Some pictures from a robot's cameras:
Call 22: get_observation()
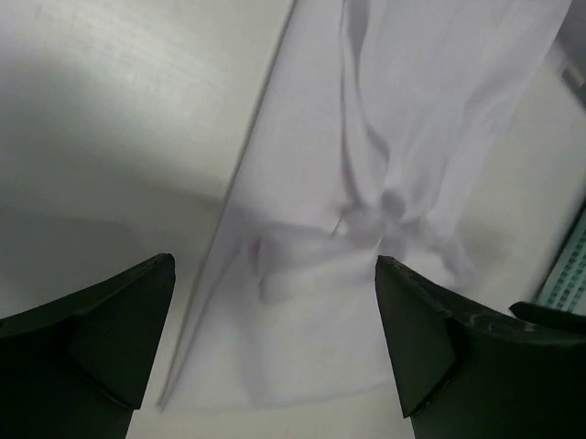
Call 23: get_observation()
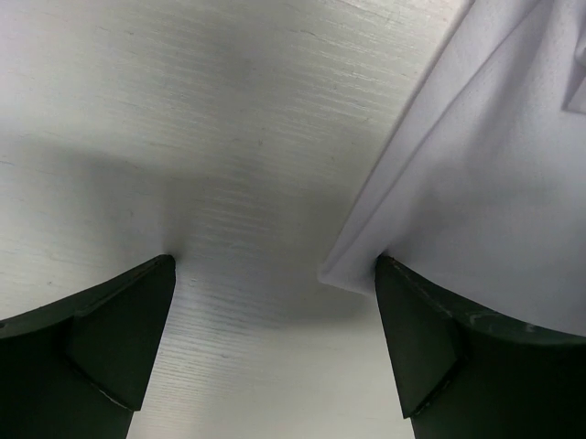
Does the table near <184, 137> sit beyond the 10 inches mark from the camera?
no
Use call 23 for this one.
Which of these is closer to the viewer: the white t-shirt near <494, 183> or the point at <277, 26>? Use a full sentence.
Weighing the white t-shirt near <494, 183> against the point at <277, 26> for camera distance, the nearer is the point at <277, 26>.
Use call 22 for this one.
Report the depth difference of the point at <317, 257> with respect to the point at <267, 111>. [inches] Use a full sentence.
Seen from the camera, the point at <317, 257> lies further off than the point at <267, 111> by about 2.3 inches.
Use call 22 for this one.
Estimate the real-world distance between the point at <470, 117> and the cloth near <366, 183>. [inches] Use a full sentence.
The distance separating the point at <470, 117> and the cloth near <366, 183> is roughly 4.6 inches.
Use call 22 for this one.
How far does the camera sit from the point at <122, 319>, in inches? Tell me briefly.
The point at <122, 319> is at a depth of 4.1 inches.
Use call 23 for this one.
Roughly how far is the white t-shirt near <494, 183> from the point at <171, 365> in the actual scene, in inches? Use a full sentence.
The distance from the white t-shirt near <494, 183> to the point at <171, 365> is 6.9 inches.
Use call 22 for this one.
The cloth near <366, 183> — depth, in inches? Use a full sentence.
The distance from the camera to the cloth near <366, 183> is 10.3 inches.
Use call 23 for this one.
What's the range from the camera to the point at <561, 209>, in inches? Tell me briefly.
The point at <561, 209> sits 5.5 inches from the camera.
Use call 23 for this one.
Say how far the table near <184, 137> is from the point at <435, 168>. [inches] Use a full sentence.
Between the table near <184, 137> and the point at <435, 168>, the distance is 3.5 inches.
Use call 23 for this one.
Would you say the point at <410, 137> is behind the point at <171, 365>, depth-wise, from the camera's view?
no
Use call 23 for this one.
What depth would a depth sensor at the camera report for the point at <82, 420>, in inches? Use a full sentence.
The range from the camera to the point at <82, 420> is 3.4 inches.
